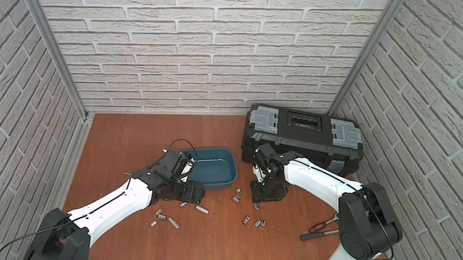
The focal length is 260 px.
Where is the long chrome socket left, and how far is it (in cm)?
(172, 221), 89.7 cm
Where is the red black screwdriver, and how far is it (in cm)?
(317, 231), 87.6 cm
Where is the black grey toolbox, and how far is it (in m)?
(326, 138), 0.912 m
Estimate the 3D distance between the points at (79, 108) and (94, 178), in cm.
39.1
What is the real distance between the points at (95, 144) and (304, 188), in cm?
85.8
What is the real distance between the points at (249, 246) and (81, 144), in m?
0.810
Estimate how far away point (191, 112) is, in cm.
126.3
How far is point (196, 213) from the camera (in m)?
0.921
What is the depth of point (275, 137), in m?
0.922
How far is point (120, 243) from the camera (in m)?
0.854
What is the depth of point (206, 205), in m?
0.947
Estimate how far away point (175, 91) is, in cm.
116.5
